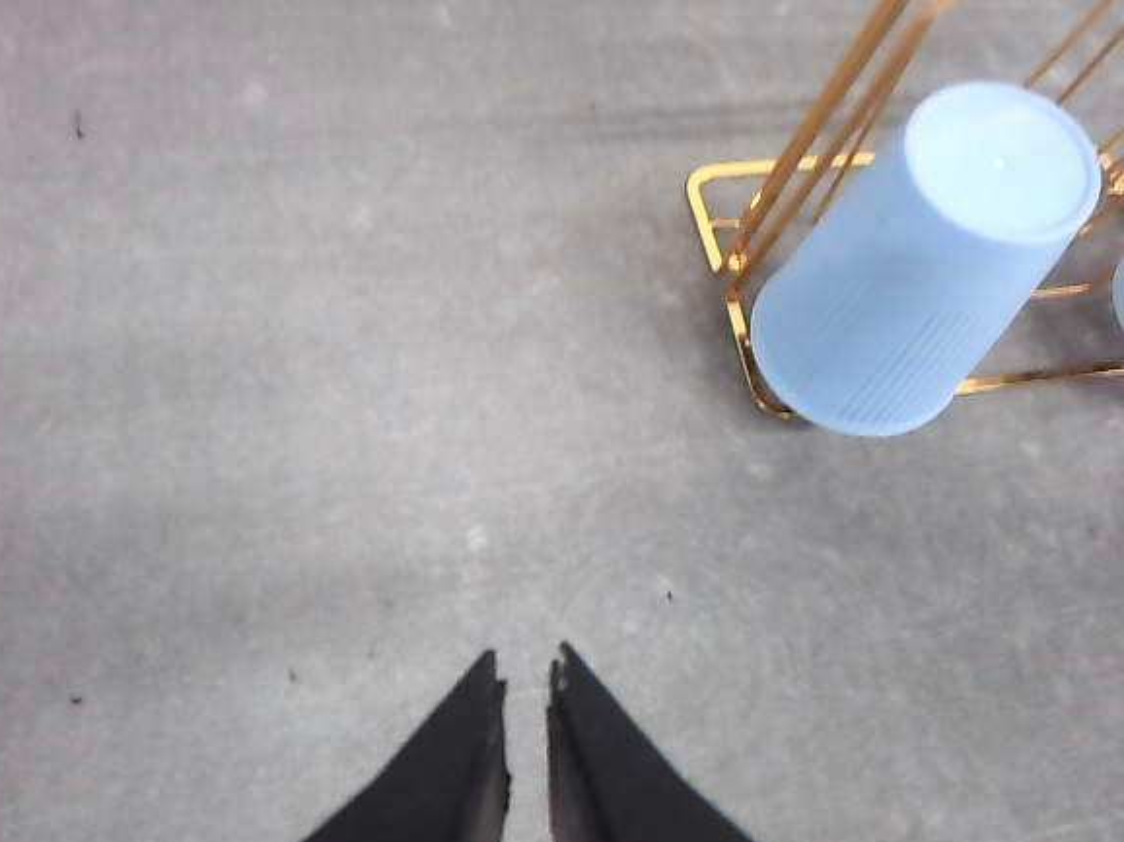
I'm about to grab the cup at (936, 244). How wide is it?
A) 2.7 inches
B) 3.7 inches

A

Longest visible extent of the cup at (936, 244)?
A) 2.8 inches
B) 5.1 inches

B

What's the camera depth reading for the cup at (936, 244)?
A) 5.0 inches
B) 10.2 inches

B

